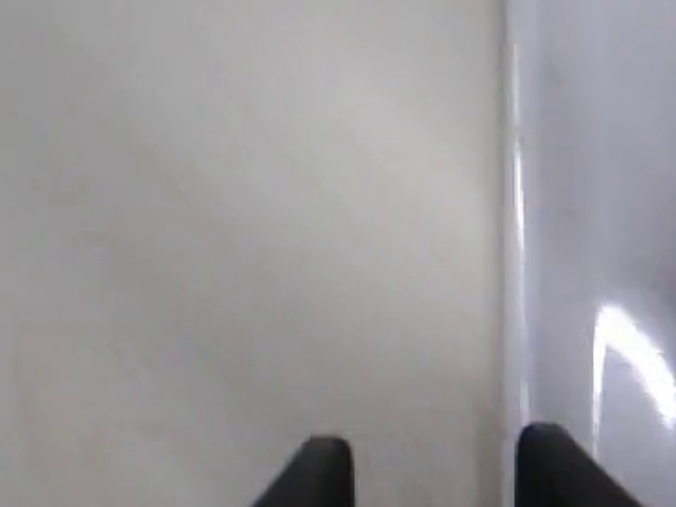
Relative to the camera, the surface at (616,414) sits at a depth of 7.5 inches.
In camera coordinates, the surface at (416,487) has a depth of 7.7 inches.
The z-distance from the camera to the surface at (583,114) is 7.8 inches.
